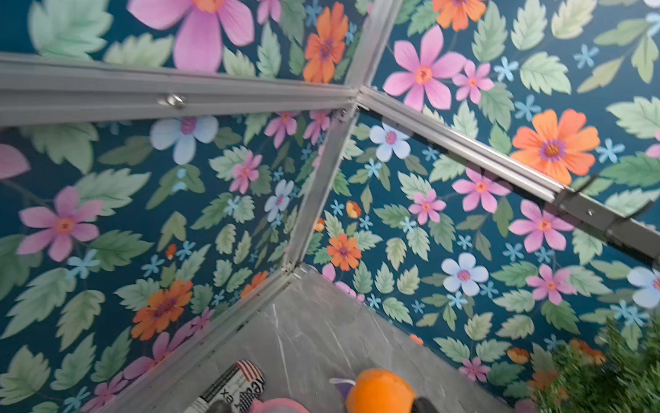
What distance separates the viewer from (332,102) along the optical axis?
57.6cm

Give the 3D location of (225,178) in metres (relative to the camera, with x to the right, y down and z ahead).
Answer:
(-0.149, -0.035, 0.460)

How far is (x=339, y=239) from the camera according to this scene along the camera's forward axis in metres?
0.76

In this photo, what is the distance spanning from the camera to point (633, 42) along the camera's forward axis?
48.0 centimetres

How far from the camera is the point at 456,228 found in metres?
0.65

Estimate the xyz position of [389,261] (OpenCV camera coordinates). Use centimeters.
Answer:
(13.2, 11.8, 72.2)

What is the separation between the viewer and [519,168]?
55.8 centimetres

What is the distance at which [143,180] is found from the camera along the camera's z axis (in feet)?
1.11

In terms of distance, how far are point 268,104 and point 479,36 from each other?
0.38 m

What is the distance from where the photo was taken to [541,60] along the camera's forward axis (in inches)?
20.91

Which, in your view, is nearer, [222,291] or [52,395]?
[52,395]

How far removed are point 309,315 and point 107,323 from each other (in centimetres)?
36.8

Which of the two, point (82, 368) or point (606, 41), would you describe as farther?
point (606, 41)

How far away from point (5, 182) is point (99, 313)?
0.19m

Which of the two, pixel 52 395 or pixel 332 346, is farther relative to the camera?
pixel 332 346

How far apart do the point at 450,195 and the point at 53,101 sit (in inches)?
23.43

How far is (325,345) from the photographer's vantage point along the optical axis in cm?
60.9
